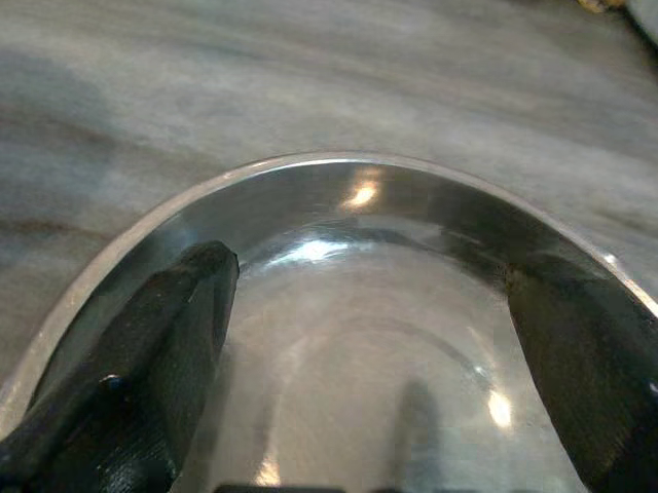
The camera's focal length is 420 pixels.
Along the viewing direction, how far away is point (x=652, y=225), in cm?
18cm
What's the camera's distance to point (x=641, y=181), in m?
0.20m
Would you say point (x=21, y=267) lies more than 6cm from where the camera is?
yep
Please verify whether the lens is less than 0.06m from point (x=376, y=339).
nope
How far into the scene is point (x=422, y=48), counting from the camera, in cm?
25cm
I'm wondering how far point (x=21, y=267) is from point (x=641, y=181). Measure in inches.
10in
